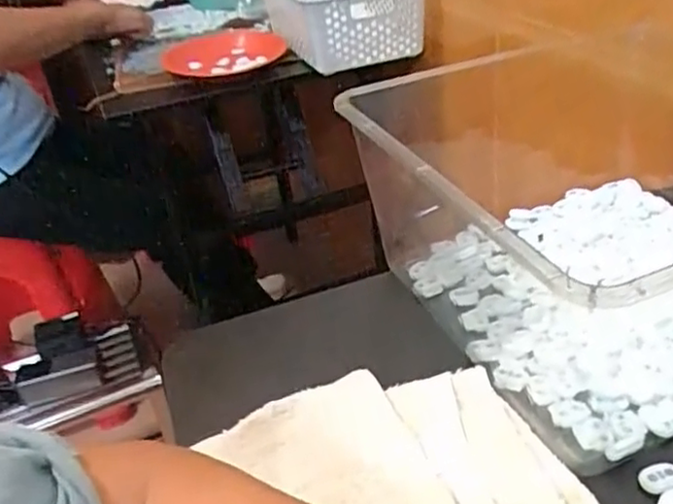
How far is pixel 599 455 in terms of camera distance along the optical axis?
1.184ft

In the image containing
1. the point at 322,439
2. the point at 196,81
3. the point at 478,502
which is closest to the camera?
the point at 478,502

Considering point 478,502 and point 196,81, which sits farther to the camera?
point 196,81

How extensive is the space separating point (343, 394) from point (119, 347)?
3.097 feet

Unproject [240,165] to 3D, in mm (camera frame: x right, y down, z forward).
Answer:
(-170, -154, 1194)

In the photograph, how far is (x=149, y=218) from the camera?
4.511 ft

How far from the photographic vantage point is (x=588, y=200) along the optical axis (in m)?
0.575

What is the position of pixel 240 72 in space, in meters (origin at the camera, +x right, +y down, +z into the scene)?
(-0.147, -0.276, 1.028)

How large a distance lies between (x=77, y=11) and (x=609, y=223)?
2.993 feet

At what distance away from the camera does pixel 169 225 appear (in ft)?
4.529

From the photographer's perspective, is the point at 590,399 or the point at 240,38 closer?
the point at 590,399

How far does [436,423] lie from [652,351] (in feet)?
0.486

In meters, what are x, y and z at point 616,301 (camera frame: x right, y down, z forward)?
(0.190, 0.033, 0.443)

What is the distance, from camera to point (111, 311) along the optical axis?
138.0cm

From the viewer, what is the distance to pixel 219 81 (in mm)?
994

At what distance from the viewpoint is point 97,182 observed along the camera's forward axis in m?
1.346

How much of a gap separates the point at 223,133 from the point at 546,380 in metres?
0.812

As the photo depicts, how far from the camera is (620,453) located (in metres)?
0.355

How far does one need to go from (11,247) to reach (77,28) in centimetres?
43.1

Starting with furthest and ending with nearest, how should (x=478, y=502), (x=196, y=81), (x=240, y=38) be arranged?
(x=240, y=38) → (x=196, y=81) → (x=478, y=502)

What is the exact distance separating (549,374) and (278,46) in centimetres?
81.4

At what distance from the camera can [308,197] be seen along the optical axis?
1.263 metres

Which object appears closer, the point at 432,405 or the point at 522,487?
the point at 522,487
